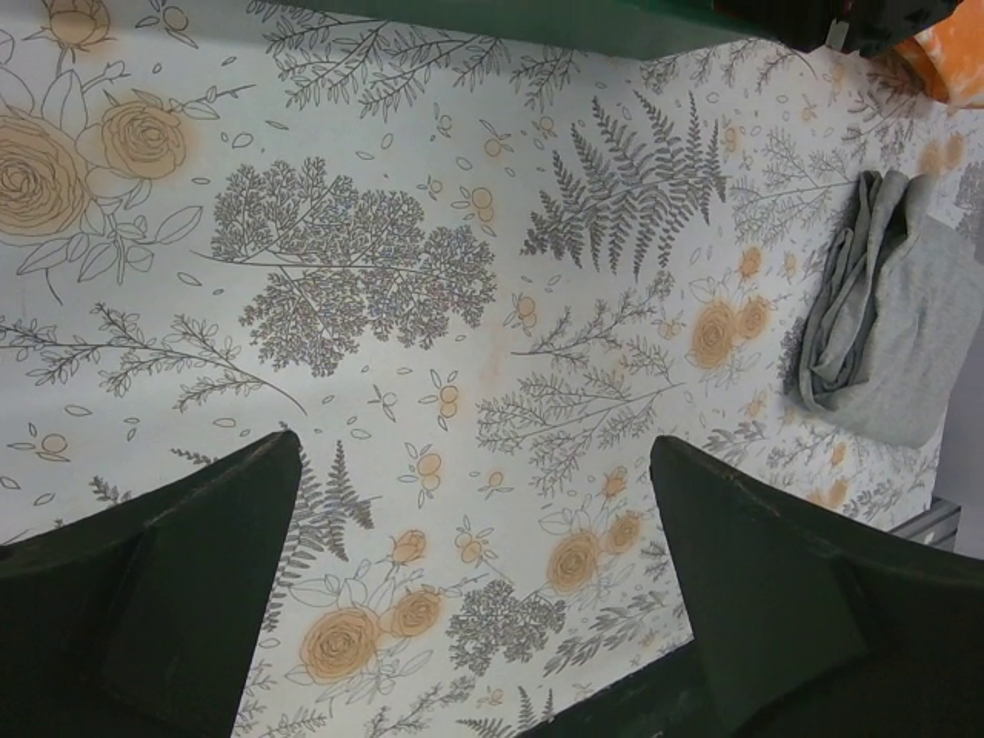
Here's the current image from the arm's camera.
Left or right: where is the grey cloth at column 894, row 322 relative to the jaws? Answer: right
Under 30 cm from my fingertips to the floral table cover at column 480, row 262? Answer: Yes
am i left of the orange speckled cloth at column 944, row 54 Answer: Yes
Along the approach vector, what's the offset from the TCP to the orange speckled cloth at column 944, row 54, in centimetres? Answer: 31
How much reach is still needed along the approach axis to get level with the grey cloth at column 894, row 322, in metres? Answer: 0.24
